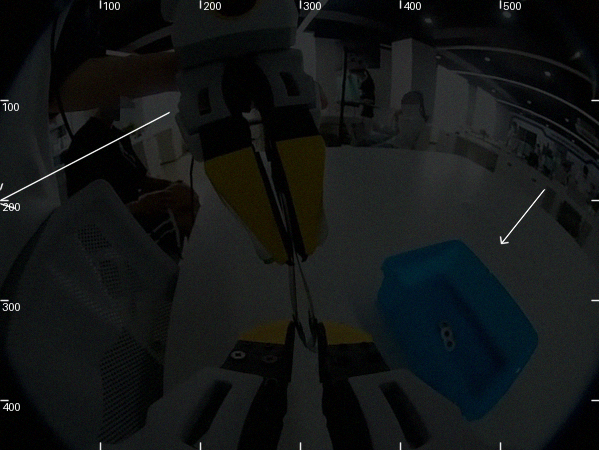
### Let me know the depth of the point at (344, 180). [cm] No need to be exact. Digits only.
46

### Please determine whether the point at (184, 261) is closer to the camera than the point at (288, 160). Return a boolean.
False

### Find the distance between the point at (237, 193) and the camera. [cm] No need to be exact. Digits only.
7

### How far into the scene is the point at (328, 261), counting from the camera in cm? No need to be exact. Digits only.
25

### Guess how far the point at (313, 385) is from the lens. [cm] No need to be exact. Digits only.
13

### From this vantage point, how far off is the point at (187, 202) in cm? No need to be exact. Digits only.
75

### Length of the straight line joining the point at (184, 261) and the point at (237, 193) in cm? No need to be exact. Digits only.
23

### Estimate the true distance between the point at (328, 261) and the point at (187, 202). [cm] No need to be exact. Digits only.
72

